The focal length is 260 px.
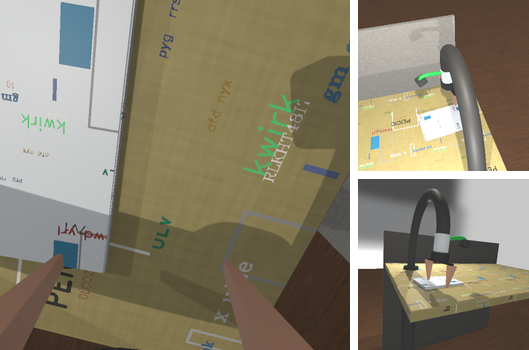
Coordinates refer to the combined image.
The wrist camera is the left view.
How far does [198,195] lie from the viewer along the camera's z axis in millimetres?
173

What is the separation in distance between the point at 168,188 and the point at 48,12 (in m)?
0.117

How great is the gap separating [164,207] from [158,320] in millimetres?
101

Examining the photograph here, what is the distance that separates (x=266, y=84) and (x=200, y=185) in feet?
0.231

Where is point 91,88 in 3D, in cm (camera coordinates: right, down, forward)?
(-4.6, -4.7, 14.0)

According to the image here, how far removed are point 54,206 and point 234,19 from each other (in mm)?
151

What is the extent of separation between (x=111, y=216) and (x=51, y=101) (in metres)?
0.080

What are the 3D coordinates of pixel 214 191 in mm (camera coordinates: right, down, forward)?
(26, 11, 172)

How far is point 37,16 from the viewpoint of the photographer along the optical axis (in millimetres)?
128

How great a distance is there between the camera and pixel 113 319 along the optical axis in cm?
20.9

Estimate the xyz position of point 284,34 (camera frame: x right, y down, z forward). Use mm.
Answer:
(57, -74, 142)

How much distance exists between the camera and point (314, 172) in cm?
16.8

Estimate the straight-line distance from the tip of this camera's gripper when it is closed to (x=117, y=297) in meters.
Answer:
0.066

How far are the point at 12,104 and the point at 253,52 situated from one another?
0.138m

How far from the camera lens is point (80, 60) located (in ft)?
0.444

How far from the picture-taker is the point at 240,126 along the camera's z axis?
158 millimetres

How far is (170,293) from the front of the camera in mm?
200

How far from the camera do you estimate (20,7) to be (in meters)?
0.127

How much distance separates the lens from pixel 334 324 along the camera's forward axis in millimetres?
1274
